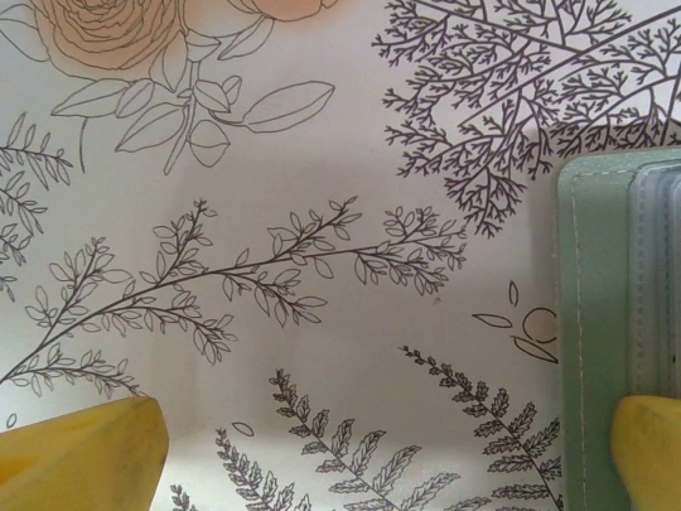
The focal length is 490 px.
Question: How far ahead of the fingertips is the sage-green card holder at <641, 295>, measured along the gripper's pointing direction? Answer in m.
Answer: 0.008 m.

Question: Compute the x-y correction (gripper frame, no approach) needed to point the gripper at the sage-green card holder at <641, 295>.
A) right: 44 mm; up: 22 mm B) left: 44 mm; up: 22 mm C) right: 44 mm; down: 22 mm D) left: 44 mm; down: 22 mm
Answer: A

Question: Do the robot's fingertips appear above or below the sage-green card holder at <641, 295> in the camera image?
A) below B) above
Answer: A

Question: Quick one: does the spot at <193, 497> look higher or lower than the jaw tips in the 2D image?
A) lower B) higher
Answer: A

